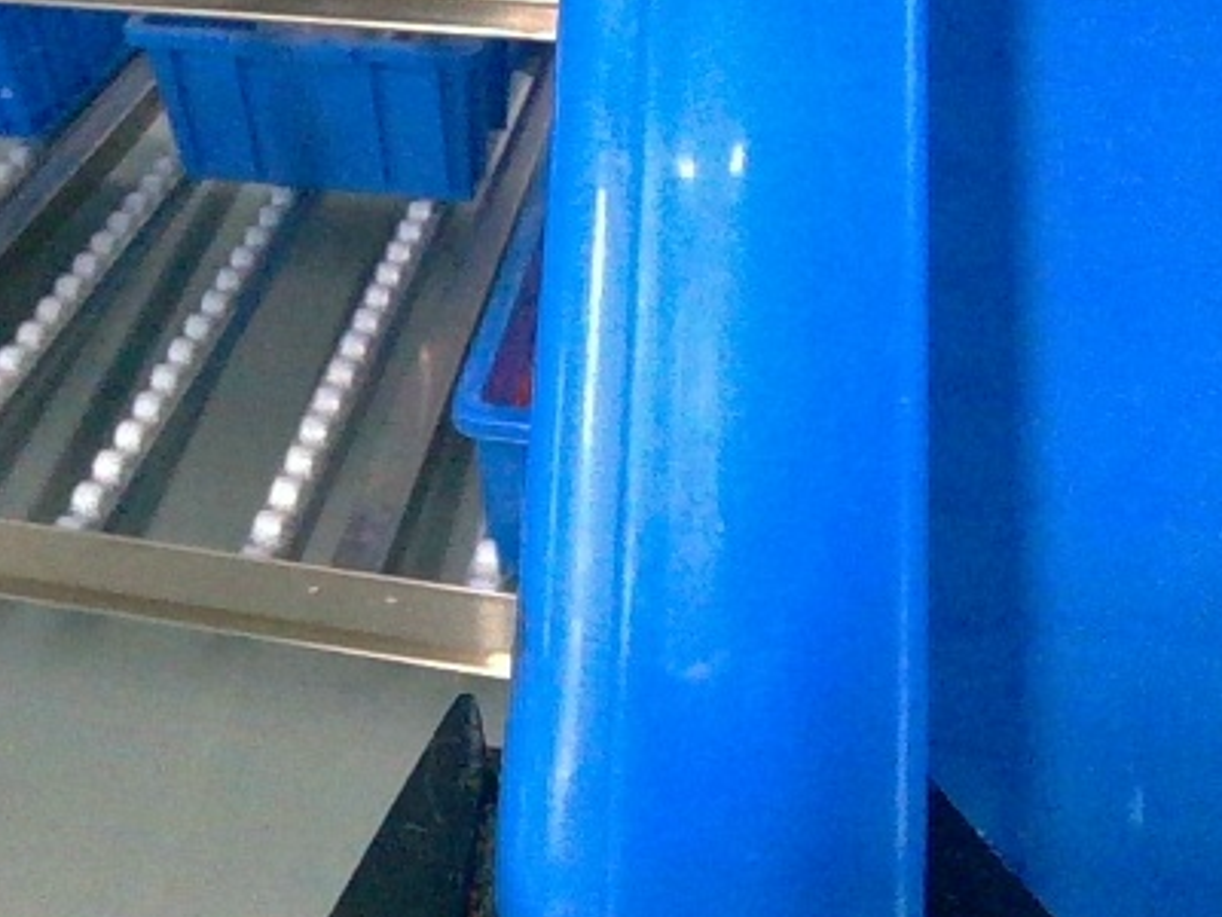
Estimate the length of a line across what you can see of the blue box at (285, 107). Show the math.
Real span ≈ 31.8 cm
Endpoints: (167, 99), (496, 122)
Span in the image = √((496 - 167)² + (122 - 99)²) = 330 px
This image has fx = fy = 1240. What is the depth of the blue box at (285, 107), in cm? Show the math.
Depth = focal length · real span / span in the image = 1240 · 31.8 / 330 = 119.5 cm
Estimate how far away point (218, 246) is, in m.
1.214
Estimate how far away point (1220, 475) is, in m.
0.212
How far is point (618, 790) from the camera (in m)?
0.065
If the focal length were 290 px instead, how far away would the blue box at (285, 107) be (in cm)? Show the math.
Depth = focal length · real span / span in the image = 290 · 31.8 / 330 = 27.9 cm
